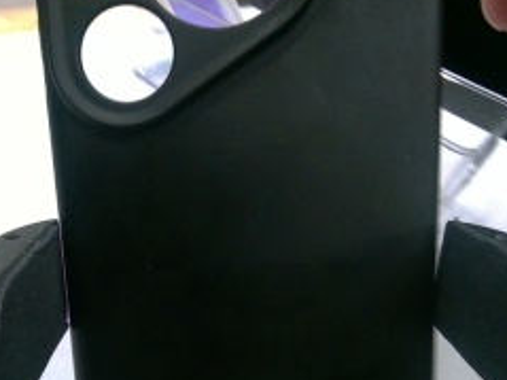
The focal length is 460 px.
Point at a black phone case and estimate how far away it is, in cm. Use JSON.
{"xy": [247, 183], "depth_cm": 8.8}
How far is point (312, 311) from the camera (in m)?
0.088
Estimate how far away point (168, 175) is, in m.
0.087
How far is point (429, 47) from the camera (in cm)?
8.7
